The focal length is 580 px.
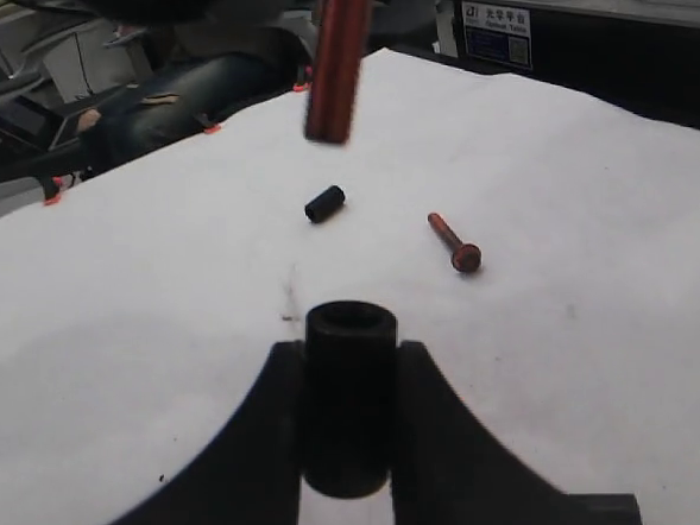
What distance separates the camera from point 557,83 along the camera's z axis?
649 mm

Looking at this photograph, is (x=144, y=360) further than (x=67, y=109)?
No

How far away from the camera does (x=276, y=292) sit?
0.420 meters

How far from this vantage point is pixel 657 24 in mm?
515

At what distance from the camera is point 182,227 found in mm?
529

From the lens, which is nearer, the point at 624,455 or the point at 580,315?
the point at 624,455

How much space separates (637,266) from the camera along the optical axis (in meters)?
0.362

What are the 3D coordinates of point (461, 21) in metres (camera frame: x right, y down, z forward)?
(0.146, -0.315, 0.747)

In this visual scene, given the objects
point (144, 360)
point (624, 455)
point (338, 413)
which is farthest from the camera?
point (144, 360)

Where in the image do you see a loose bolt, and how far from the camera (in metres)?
(454, 240), 0.404 metres

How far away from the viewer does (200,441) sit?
0.331 meters

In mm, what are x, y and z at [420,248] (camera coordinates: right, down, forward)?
(51, -10, 423)

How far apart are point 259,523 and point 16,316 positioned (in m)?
0.486

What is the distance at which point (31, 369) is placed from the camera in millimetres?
415

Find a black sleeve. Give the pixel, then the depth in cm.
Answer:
[350, 412], 10.6 cm

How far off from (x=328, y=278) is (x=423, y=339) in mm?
96

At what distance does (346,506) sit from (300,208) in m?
0.282

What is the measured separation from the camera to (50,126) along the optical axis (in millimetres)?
1702

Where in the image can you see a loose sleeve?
[326,202]

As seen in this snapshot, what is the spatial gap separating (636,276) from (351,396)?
0.999ft
